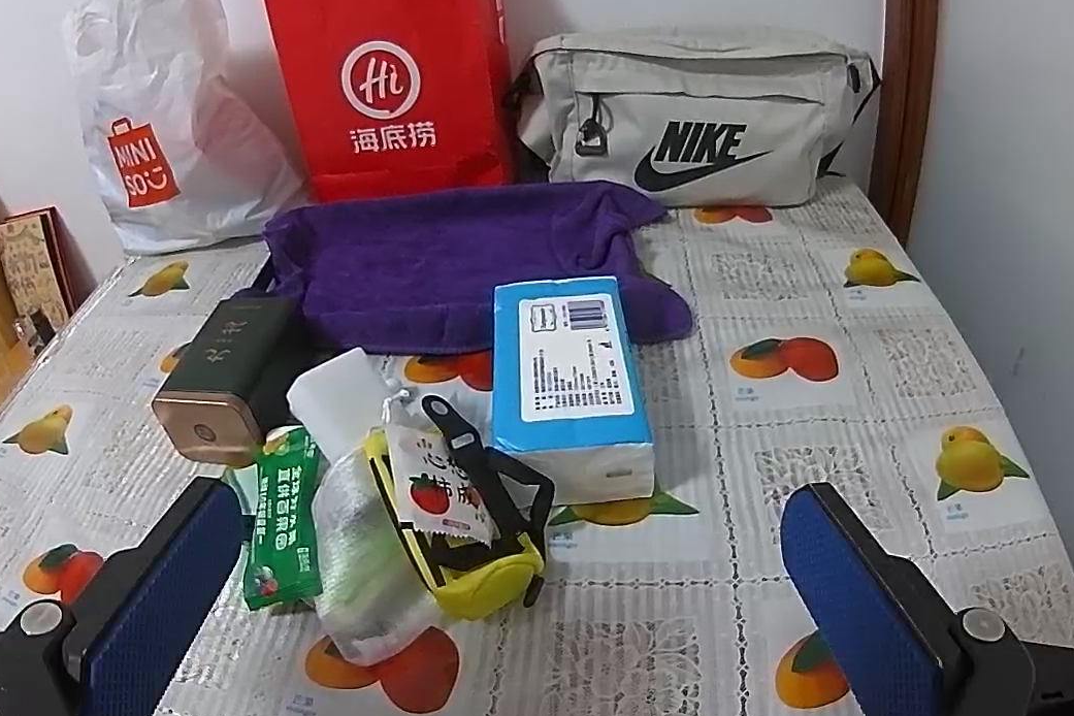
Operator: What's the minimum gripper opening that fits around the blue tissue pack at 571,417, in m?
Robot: 0.087 m
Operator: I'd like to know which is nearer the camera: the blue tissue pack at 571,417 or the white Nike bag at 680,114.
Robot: the blue tissue pack
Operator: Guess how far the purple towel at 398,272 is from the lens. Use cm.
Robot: 59.3 cm
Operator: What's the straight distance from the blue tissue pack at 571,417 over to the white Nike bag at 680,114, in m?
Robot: 0.374 m
